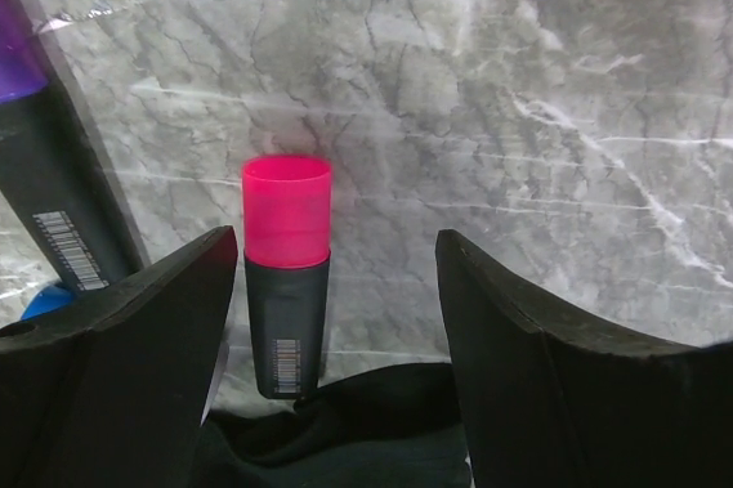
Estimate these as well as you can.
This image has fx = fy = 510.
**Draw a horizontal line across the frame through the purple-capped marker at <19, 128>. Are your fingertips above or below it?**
Below.

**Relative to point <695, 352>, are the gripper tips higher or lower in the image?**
Higher.

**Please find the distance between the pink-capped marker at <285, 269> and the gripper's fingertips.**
1.6 centimeters.

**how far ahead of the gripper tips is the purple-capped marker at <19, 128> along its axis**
1.1 centimeters.

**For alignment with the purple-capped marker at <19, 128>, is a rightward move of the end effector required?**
No.

